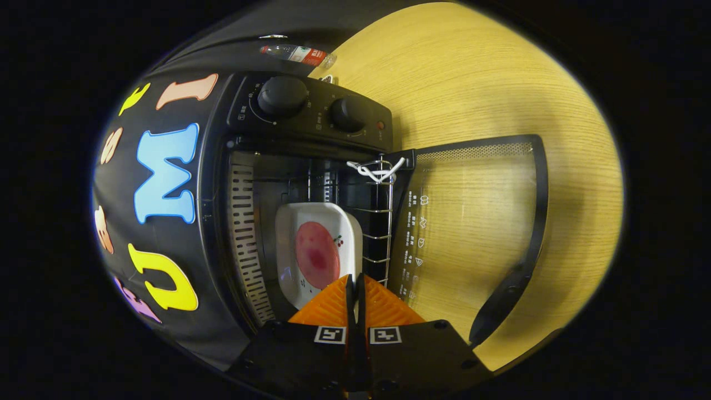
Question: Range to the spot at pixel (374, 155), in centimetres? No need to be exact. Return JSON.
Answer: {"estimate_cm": 17}

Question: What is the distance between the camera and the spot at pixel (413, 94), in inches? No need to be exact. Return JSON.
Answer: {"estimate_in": 7}

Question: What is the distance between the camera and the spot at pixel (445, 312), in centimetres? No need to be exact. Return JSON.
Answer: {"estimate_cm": 15}

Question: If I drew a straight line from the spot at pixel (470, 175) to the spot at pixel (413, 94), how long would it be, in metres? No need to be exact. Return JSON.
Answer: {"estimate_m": 0.13}

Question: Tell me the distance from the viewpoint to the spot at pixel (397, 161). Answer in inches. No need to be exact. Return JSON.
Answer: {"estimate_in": 6}

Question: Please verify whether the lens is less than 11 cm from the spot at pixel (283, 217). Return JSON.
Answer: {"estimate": false}

